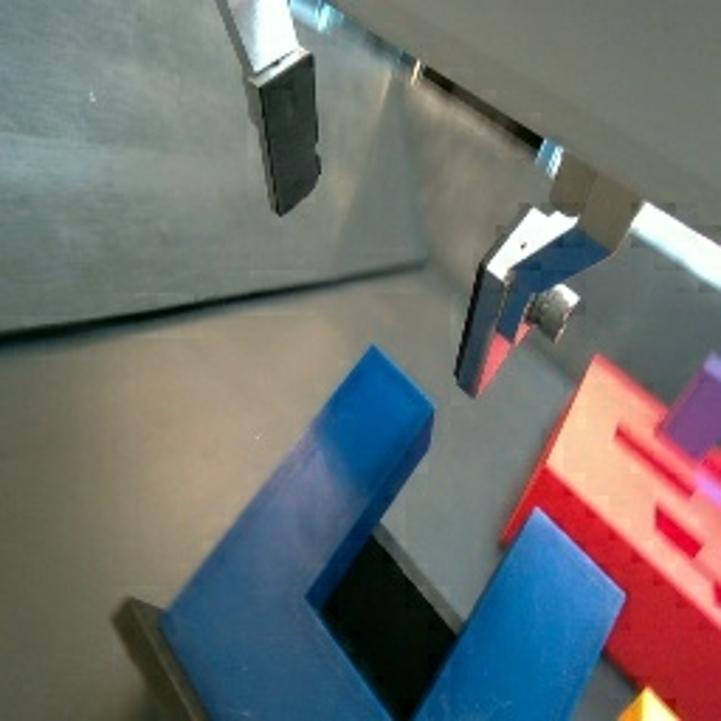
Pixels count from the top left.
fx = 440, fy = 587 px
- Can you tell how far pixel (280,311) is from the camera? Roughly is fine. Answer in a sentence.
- Pixel (280,311) sits 0.36 meters from the camera.
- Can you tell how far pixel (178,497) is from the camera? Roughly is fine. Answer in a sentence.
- Pixel (178,497) sits 0.20 meters from the camera.
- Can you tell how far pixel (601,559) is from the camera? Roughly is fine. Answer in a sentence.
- Pixel (601,559) sits 0.24 meters from the camera.
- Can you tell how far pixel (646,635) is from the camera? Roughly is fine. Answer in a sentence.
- Pixel (646,635) sits 0.23 meters from the camera.
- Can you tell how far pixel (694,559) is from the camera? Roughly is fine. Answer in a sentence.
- Pixel (694,559) sits 0.27 meters from the camera.
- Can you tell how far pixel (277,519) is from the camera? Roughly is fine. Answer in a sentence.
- Pixel (277,519) sits 0.14 meters from the camera.
